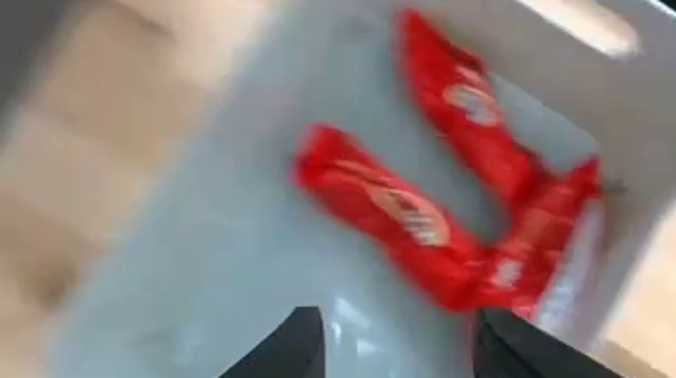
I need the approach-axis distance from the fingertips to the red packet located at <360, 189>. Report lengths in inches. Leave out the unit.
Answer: 5.1
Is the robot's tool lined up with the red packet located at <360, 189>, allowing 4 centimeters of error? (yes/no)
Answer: Yes.
